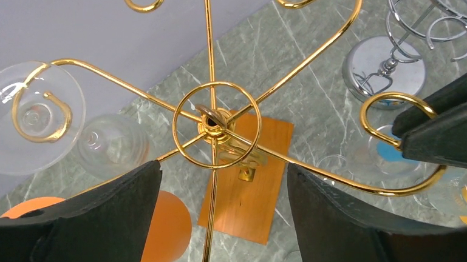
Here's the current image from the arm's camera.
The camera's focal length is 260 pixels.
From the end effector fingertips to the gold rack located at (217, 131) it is 0.03 meters.
